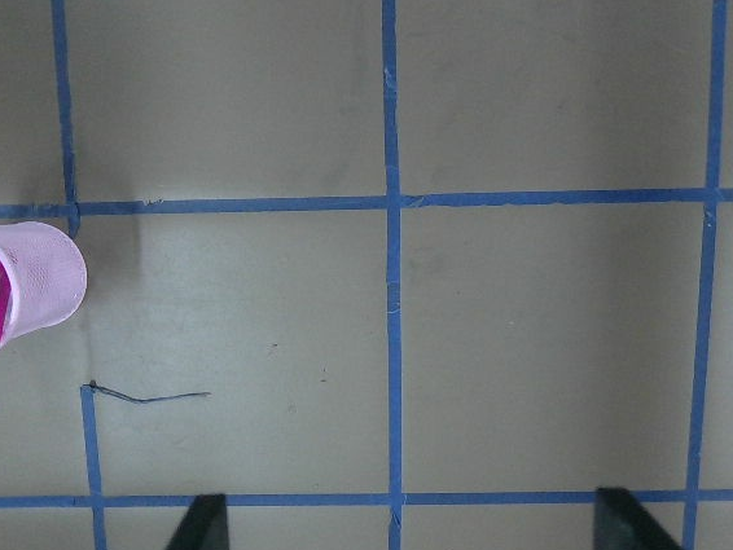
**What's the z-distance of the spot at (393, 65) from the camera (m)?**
0.444 metres

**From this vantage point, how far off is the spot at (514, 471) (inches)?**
18.9 inches

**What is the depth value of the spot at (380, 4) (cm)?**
43.9 centimetres

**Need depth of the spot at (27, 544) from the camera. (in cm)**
49.6 centimetres

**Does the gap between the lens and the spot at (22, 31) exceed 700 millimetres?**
no

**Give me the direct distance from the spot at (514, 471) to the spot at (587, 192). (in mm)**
226 millimetres

